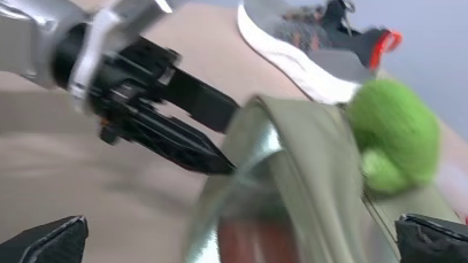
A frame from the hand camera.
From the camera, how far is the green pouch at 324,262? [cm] Approx. 20.4 centimeters.
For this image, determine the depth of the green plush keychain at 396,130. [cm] Approx. 23.7 centimeters.
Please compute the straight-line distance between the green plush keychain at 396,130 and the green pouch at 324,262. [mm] Approx. 87 millimeters.
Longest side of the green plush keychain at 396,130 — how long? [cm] Approx. 6.2 centimeters.
